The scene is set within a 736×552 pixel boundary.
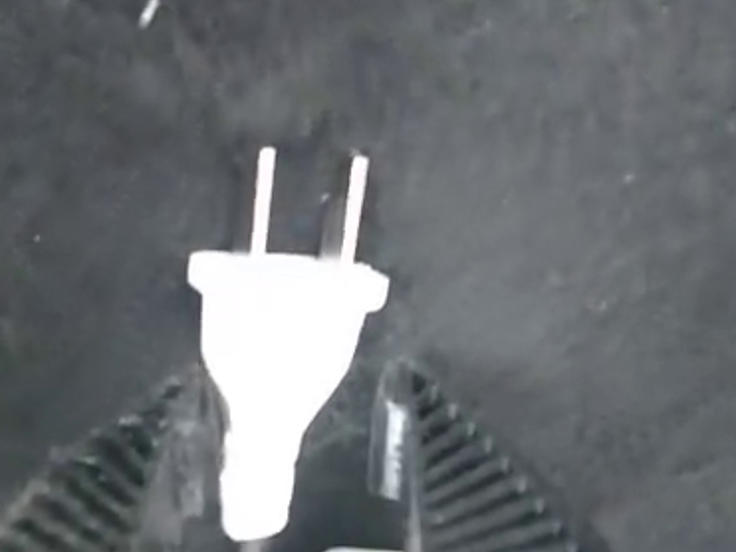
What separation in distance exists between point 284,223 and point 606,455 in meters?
0.061

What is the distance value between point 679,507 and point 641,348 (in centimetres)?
2.9

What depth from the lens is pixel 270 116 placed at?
114 millimetres

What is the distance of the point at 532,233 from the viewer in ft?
0.405

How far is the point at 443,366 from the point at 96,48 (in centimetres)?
6.4

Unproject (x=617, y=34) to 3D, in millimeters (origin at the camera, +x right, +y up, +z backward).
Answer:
(30, 29, -113)

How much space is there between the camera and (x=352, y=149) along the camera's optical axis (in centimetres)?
11.6

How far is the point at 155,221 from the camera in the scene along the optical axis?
11.8cm

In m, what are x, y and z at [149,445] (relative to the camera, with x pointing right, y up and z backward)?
(-0.027, -0.021, -0.109)

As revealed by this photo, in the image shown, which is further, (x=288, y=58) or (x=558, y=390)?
(x=558, y=390)

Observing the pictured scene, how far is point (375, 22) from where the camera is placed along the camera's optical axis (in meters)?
0.110

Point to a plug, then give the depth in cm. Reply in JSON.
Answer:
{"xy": [278, 338], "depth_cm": 11.2}

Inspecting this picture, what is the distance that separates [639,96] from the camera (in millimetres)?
117

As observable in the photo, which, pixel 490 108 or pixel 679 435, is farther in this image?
pixel 679 435

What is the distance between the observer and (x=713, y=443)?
140 mm

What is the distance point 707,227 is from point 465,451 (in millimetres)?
46

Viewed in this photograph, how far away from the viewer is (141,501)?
0.329 feet
